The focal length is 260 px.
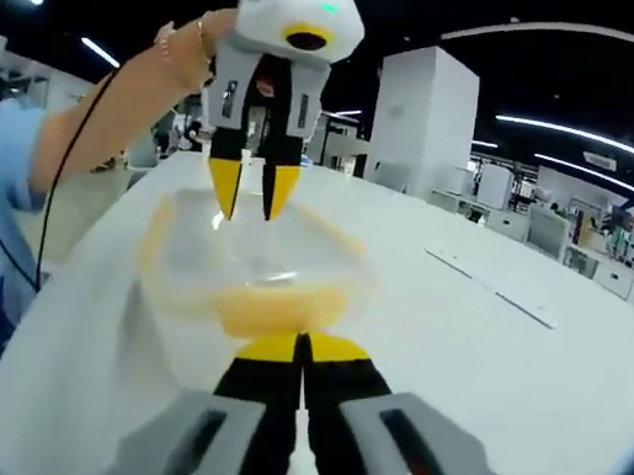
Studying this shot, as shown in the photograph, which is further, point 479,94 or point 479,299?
point 479,94

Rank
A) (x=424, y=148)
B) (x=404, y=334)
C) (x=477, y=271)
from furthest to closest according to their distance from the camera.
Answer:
(x=424, y=148) → (x=477, y=271) → (x=404, y=334)

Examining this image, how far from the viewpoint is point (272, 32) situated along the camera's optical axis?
0.11 metres

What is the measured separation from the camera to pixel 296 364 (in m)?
0.09

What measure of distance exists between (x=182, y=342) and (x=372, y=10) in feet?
11.36

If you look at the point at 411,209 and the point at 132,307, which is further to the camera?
the point at 411,209

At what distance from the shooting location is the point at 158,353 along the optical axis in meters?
0.14

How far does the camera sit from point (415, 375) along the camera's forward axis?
170 millimetres

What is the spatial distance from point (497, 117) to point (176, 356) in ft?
18.39

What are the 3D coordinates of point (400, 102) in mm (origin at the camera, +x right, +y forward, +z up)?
(1137, 2974, 1761)

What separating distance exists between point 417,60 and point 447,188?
5.728 ft

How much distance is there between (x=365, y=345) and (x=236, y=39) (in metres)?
0.25

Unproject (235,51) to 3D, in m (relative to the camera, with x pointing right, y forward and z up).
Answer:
(-0.053, 0.134, 0.124)

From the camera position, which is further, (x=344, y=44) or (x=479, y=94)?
(x=479, y=94)

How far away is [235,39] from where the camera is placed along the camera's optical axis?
0.12 m

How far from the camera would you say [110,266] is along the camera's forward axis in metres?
0.21

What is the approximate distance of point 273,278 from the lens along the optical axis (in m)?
0.27

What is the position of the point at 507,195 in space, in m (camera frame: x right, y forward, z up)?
(1.863, 1.994, 0.372)

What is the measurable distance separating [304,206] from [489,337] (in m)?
0.49

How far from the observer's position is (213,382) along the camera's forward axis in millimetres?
135

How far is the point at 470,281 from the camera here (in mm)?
366

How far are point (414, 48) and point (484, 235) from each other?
3.31 meters

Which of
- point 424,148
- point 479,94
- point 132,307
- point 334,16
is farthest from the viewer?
point 479,94
